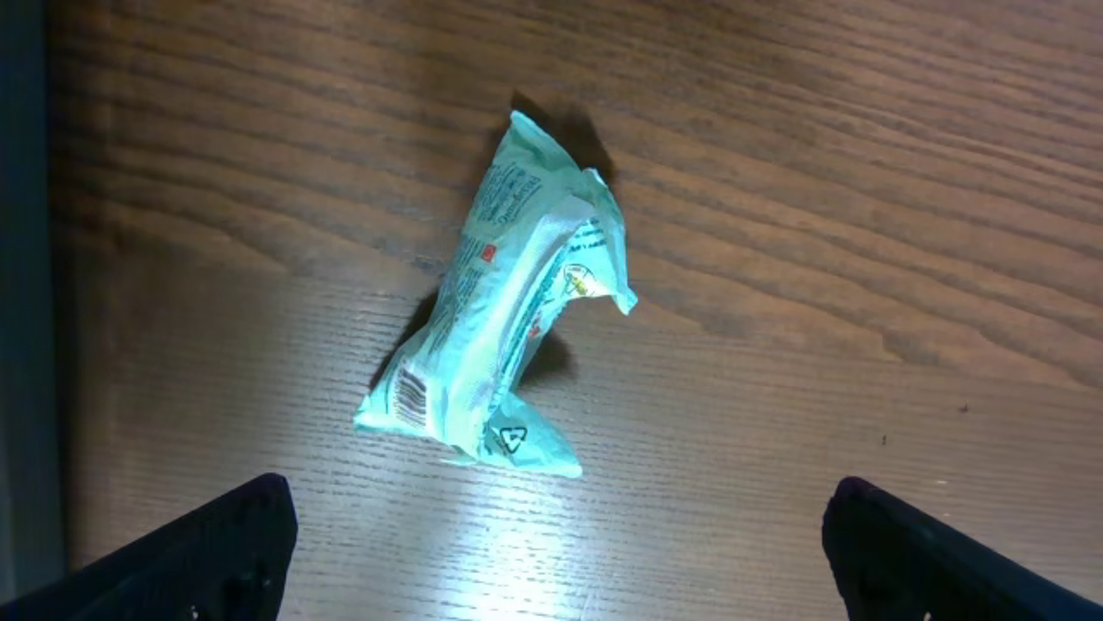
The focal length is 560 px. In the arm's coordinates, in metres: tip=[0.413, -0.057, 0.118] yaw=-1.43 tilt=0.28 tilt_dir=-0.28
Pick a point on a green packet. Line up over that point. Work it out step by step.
Green packet: at (538, 257)
Going straight down, the gripper lands at: (522, 367)
Offset right in the image ≈ 0.005 m
Offset up in the image ≈ 0.035 m
Image right, in the arm's axes = (cos(yaw), sin(yaw)) = (cos(-1.43), sin(-1.43)) = (0.140, -0.990)
Image up, in the arm's axes = (-sin(yaw), cos(yaw)) = (0.990, 0.140)
Move = offset right × image right + offset up × image up = 0.005 × (0.140, -0.990) + 0.035 × (0.990, 0.140) = (0.035, 0.000) m
New position = tip + move = (0.413, -0.057) + (0.035, 0.000) = (0.448, -0.057) m
Length of the move = √(0.035² + 0.000²) = 0.035 m
Lined up before moving (within 0.02 m)? 0.035 ≥ 0.02, so no
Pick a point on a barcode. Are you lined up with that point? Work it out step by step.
Barcode: at (411, 387)
Going straight down, the gripper lands at: (522, 367)
Offset right in the image ≈ -0.035 m
Offset up in the image ≈ -0.008 m
Image right, in the arm's axes = (cos(yaw), sin(yaw)) = (cos(-1.43), sin(-1.43)) = (0.140, -0.990)
Image up, in the arm's axes = (-sin(yaw), cos(yaw)) = (0.990, 0.140)
Move = offset right × image right + offset up × image up = -0.035 × (0.140, -0.990) + (-0.008) × (0.990, 0.140) = (-0.013, 0.034) m
New position = tip + move = (0.413, -0.057) + (-0.013, 0.034) = (0.400, -0.023) m
Length of the move = √((-0.013)² + 0.034²) = 0.036 m
Lined up (within 0.02 m)? 0.036 ≥ 0.02, so no
